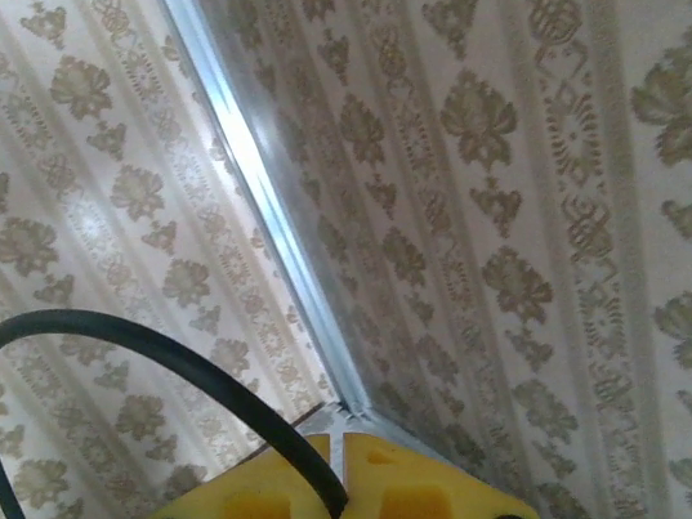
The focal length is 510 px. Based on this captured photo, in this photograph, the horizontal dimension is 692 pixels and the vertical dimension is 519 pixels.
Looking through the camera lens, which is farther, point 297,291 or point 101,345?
point 297,291

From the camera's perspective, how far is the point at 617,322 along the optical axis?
0.339m

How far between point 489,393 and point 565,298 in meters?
0.186

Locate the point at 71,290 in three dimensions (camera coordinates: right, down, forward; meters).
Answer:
(-0.337, 0.038, 0.601)

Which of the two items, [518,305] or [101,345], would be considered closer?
[518,305]

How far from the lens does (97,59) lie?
22.67 inches

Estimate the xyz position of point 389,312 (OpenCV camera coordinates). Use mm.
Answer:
(52, 64, 608)

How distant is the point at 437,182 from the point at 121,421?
20.78 inches

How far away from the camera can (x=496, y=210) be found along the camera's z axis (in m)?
0.378

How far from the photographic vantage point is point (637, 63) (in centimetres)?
25.3

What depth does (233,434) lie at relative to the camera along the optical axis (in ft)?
2.462

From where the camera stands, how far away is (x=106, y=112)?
0.591 m

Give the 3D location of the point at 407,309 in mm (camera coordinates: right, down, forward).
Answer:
(69, 57, 568)

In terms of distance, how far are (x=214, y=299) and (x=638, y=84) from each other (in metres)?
0.575

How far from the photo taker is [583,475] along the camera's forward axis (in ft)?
1.497

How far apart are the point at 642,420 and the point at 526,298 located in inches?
4.63

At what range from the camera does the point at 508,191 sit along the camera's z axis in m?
0.361

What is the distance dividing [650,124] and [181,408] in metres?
0.651

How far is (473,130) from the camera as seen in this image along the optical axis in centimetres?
35.9

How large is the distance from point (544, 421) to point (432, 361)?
0.483ft

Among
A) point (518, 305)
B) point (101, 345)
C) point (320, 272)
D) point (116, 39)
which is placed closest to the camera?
point (518, 305)

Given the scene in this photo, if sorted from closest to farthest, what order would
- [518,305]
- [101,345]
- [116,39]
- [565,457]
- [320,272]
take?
1. [518,305]
2. [565,457]
3. [116,39]
4. [101,345]
5. [320,272]

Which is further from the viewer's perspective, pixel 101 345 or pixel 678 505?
pixel 101 345
